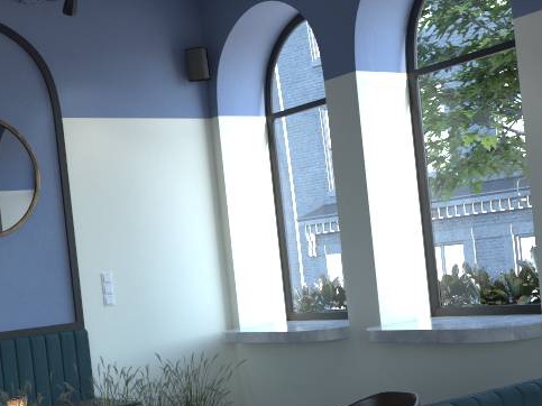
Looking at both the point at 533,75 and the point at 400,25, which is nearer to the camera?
the point at 533,75

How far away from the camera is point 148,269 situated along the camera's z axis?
7496mm

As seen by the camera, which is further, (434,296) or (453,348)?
(434,296)

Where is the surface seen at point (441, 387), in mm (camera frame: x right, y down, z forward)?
(1059, 1145, 6124)

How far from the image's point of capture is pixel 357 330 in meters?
6.72

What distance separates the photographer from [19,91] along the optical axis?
704 centimetres

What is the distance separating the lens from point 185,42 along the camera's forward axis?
794 cm

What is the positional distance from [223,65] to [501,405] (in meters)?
4.99

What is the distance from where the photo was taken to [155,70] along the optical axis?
774cm

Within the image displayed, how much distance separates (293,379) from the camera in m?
7.30

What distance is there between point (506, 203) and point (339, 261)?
5.45 ft

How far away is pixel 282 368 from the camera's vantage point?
740cm

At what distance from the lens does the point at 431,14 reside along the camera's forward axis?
6.76 metres

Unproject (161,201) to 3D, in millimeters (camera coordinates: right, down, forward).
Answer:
(-843, -11, 7634)

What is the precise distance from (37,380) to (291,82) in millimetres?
3047

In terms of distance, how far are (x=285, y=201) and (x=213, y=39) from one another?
1.39 metres

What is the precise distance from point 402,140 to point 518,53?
139cm

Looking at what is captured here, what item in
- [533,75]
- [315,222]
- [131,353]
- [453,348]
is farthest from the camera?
[315,222]

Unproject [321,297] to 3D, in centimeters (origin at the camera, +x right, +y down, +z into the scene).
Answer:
(40, 74, 777)

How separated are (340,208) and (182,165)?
1557 millimetres

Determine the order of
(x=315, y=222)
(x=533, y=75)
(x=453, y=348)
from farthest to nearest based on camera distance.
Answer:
1. (x=315, y=222)
2. (x=453, y=348)
3. (x=533, y=75)

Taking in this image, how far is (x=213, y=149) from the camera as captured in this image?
26.2 feet

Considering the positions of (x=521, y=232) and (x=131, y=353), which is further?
(x=131, y=353)
